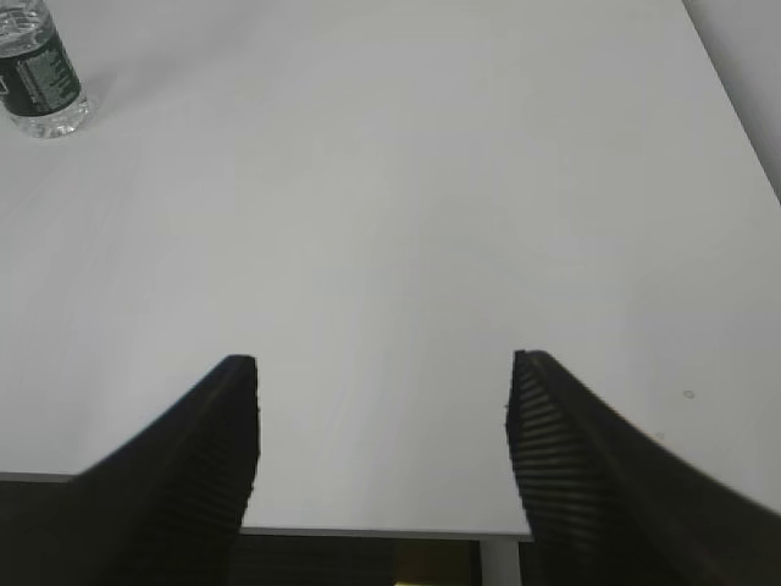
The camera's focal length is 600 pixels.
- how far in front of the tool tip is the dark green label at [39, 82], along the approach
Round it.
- In the gripper's forward direction, the gap from the tips to the dark green label at [39, 82] measures 32 cm.
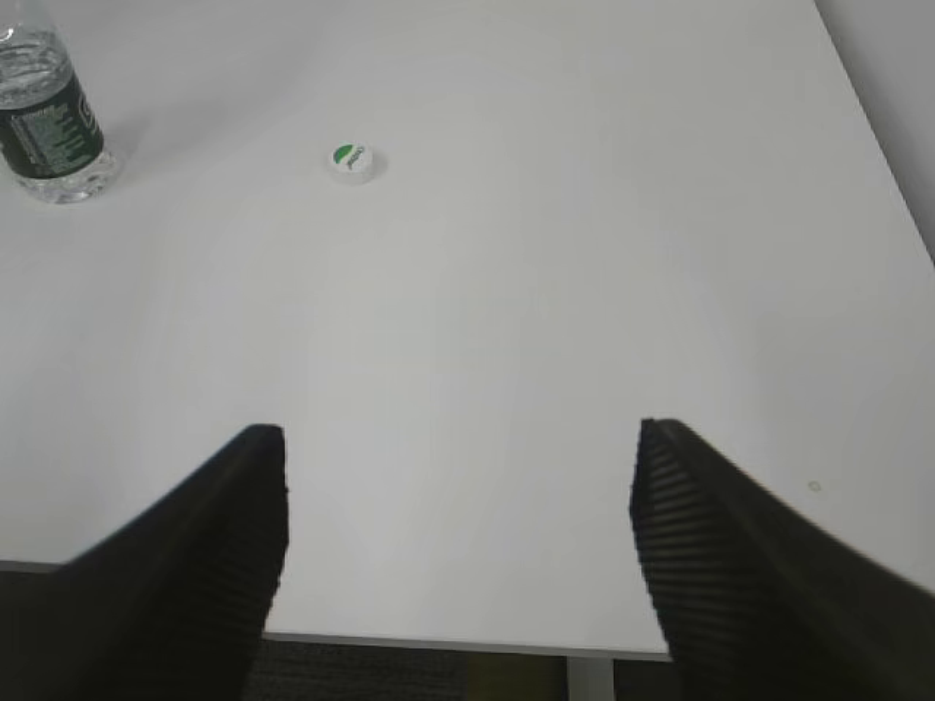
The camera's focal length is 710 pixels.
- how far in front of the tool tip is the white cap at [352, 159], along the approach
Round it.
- In the gripper's forward direction, the gap from the tips to the white cap at [352, 159] measures 34 cm.
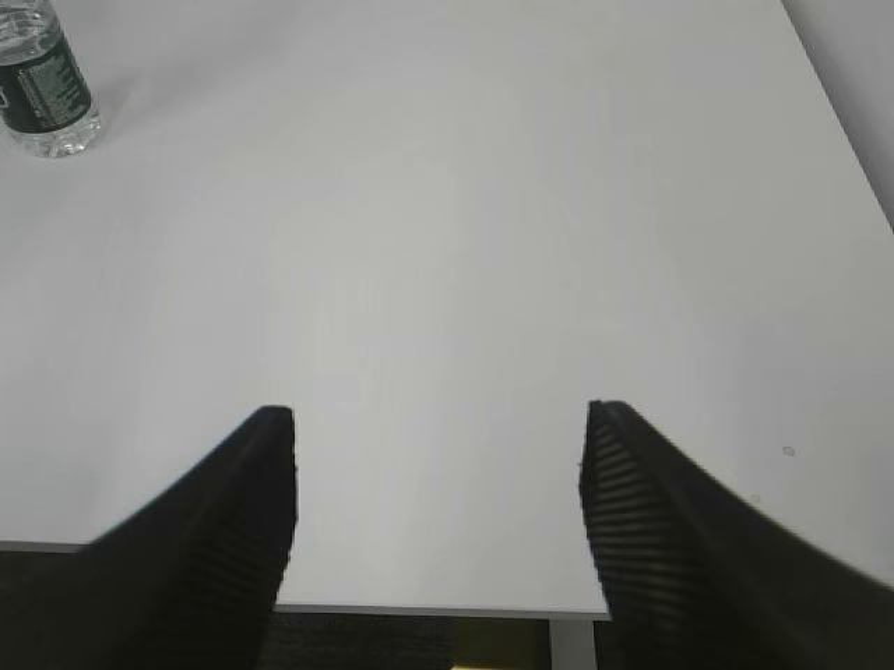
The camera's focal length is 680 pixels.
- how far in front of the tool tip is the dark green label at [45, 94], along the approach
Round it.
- In the gripper's forward direction, the gap from the tips to the dark green label at [45, 94] measures 32 cm.
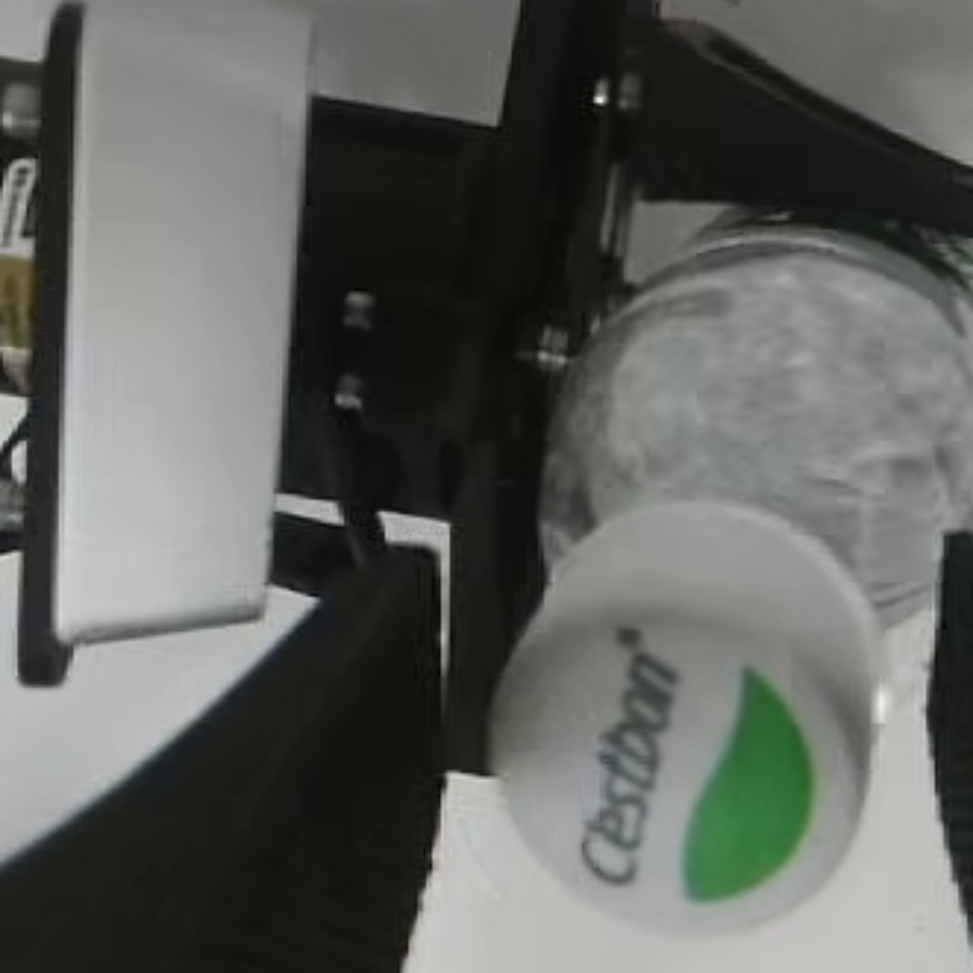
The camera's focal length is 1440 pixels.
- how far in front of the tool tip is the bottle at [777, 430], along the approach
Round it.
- In the gripper's forward direction, the gap from the tips to the bottle at [777, 430] measures 4 cm.
